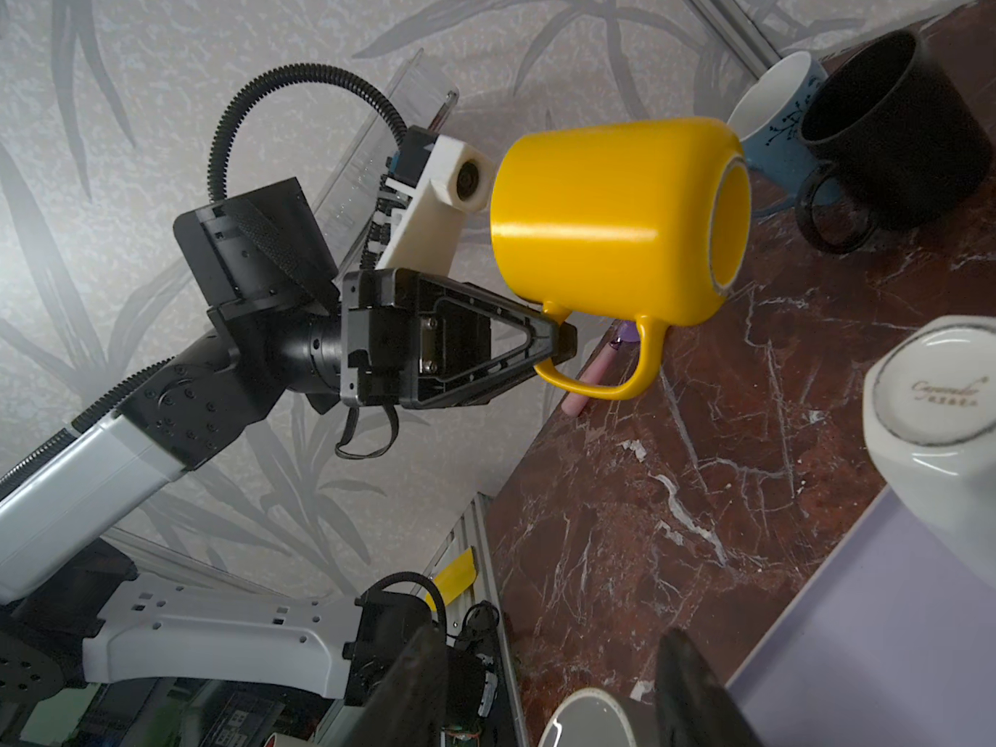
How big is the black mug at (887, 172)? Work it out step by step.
Physical size ≈ 12.0 cm
Edge pixels: (825, 82), (922, 223)
Apparent size = √((922 - 825)² + (223 - 82)²) = 171 px
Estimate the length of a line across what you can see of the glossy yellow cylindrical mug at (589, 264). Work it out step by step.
Physical size ≈ 10.7 cm
Edge pixels: (502, 274), (745, 247)
Apparent size = √((745 - 502)² + (274 - 247)²) = 244 px
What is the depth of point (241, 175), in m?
0.605
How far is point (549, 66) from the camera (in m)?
0.647
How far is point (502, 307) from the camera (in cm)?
24.8
